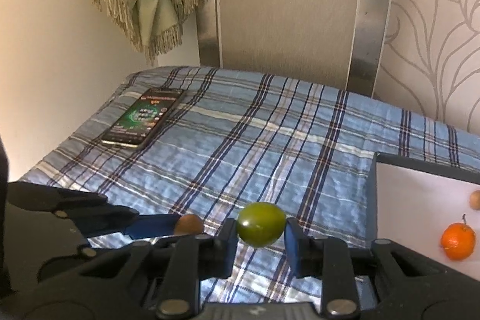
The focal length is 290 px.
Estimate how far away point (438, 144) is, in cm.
37.1
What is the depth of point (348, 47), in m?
0.479
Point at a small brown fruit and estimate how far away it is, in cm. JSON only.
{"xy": [479, 197], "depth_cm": 26.9}
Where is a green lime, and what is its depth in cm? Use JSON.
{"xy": [261, 221], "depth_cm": 13.4}
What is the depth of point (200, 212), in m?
0.286
